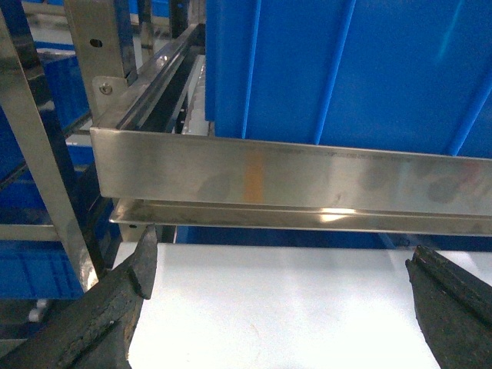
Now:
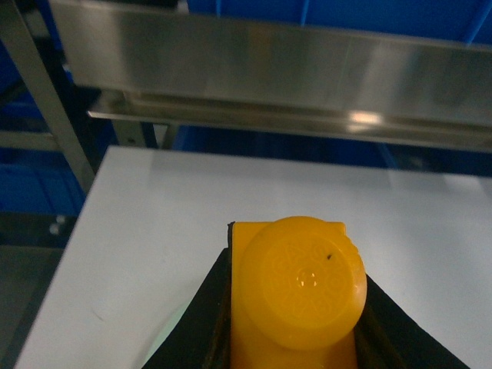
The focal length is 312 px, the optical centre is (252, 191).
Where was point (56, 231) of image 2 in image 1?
[36, 318]
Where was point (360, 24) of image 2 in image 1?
[364, 141]
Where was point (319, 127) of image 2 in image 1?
[329, 222]
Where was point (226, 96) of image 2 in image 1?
[246, 201]
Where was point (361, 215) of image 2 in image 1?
[371, 299]
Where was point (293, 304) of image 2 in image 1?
out of view
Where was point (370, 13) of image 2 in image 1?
[372, 132]
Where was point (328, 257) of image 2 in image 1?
moved
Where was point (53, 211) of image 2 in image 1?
[33, 294]
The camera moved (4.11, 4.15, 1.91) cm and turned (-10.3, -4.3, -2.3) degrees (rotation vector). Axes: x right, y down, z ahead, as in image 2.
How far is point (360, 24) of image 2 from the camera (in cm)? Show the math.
Same point in image 1: (364, 141)
Lens distortion: small
With the camera's turn undone = (364, 141) rotated by (10.3, 4.3, 2.3) degrees = (401, 84)
Shift in y = 84 - 24 = 60 px
Pixels from centre = 84 - 191 = -107 px
Depth = (focal length · move down - pixels from centre · move ahead) / shift = (312 · 4.15 - (-107) · 1.91) / 60 = (1294.8 - (-204.37)) / 60 = 1499.17 / 60 = 25.0 cm
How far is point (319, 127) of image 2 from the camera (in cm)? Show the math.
Same point in image 1: (329, 222)
Lens distortion: small
With the camera's turn undone = (329, 222) rotated by (10.3, 4.3, 2.3) degrees = (354, 169)
Shift in y = 169 - 127 = 42 px
Pixels from centre = 169 - 191 = -22 px
Depth = (focal length · move down - pixels from centre · move ahead) / shift = (312 · 4.15 - (-22) · 1.91) / 42 = (1294.8 - (-42.02)) / 42 = 1336.82 / 42 = 31.8 cm
